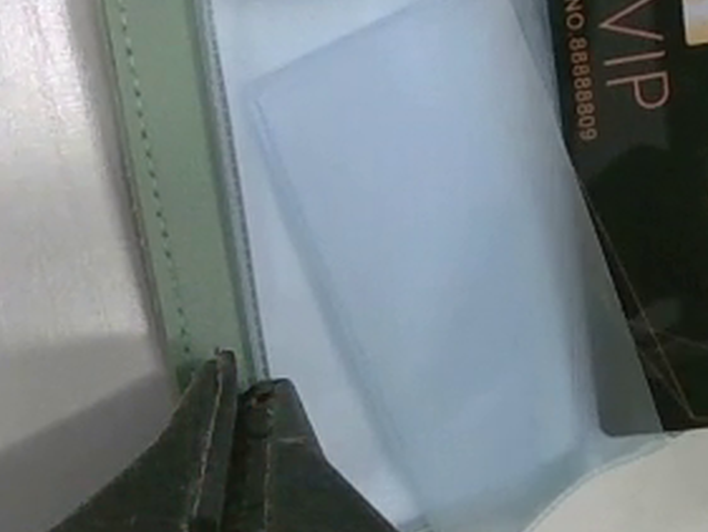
Prompt: Pixel (628, 439) or pixel (376, 379), farther from camera?
Response: Of pixel (628, 439) and pixel (376, 379), the one farther from the camera is pixel (628, 439).

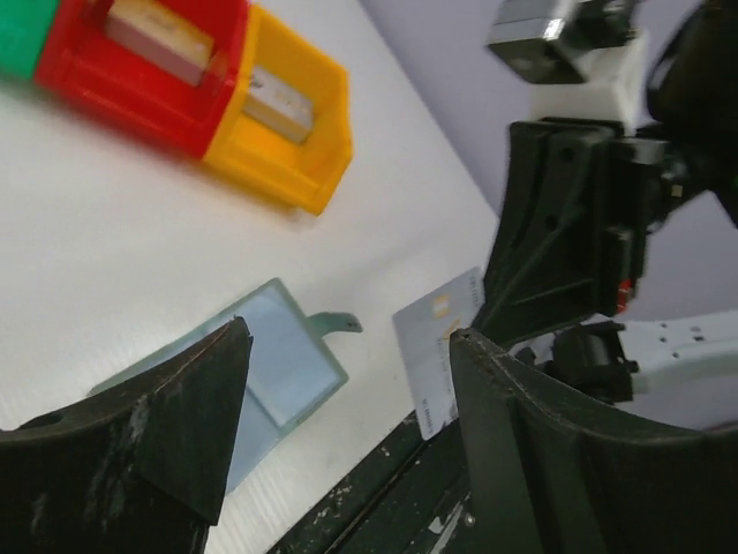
Prompt: Pixel (450, 500) or pixel (420, 149), farther from camera?
Response: Of pixel (450, 500) and pixel (420, 149), the one farther from the camera is pixel (420, 149).

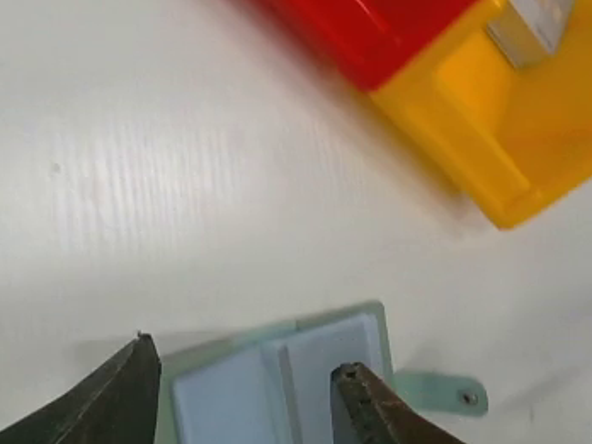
Prompt: Pixel (53, 102) or pixel (119, 397), farther from camera?
Response: Of pixel (53, 102) and pixel (119, 397), the one farther from the camera is pixel (53, 102).

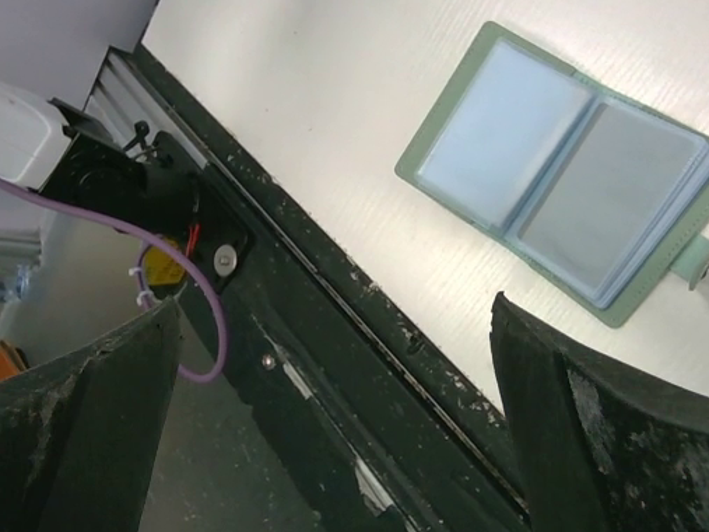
Prompt: Pixel (372, 193) or pixel (41, 7), farther from camera?
Response: Of pixel (372, 193) and pixel (41, 7), the one farther from the camera is pixel (41, 7).

